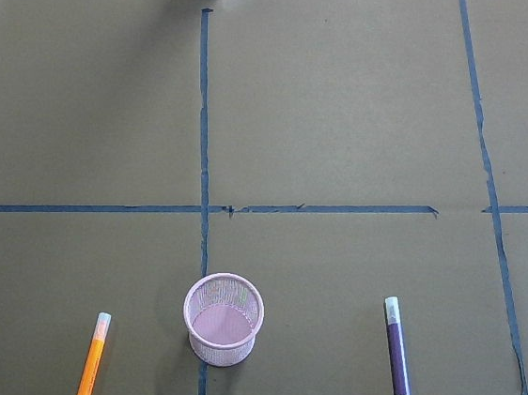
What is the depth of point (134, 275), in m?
0.86
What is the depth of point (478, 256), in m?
0.88
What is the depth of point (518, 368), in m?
0.82
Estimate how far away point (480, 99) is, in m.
0.97
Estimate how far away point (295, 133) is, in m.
0.94
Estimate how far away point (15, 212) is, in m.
0.90
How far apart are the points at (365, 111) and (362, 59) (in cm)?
8.8
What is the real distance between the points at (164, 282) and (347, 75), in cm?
42.5
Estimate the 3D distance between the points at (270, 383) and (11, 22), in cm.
68.4
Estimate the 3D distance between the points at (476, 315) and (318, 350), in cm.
21.6
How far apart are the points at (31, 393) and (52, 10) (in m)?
0.60
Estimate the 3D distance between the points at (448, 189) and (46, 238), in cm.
55.7
